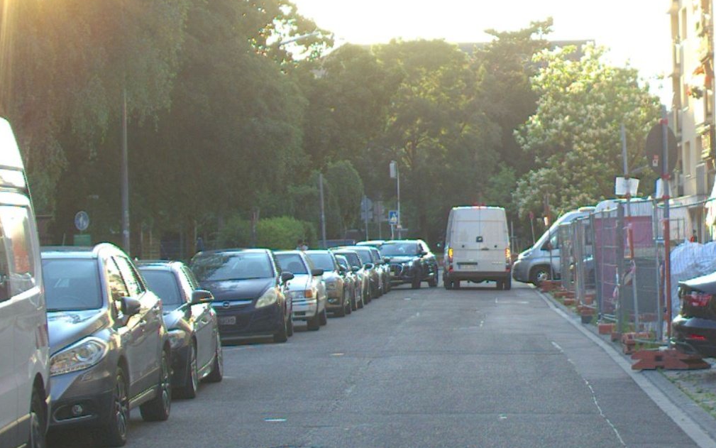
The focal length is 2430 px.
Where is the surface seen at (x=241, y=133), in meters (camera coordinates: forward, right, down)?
(61.45, -2.92, -2.25)

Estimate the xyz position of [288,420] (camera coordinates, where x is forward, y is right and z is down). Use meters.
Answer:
(21.59, -0.62, 1.73)

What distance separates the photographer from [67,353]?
53.8 ft

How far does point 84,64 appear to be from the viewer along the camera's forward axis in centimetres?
4352

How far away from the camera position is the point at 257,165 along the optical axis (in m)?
62.1

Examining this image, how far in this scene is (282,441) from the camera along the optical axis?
62.5 ft

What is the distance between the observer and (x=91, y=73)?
4367 cm

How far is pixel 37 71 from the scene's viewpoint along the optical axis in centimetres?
4280

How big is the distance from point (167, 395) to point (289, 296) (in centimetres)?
1662

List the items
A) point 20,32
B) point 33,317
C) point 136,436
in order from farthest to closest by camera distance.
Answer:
point 20,32
point 136,436
point 33,317

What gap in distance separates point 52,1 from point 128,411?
92.3ft

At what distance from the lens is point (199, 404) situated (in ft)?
78.3

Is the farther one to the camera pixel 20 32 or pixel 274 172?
pixel 274 172

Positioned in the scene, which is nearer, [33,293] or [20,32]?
[33,293]

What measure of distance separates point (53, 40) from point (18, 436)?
28871 millimetres

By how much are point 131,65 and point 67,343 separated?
100.0ft

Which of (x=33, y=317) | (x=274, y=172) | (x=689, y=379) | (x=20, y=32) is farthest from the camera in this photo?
(x=274, y=172)

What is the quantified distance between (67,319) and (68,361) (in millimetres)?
282

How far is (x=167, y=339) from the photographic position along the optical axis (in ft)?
66.3

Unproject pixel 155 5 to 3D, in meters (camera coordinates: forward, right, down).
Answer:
(46.34, -3.82, -4.11)

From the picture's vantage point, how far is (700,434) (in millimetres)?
19761

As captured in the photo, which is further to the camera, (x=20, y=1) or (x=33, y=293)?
(x=20, y=1)

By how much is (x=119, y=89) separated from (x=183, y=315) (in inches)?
866
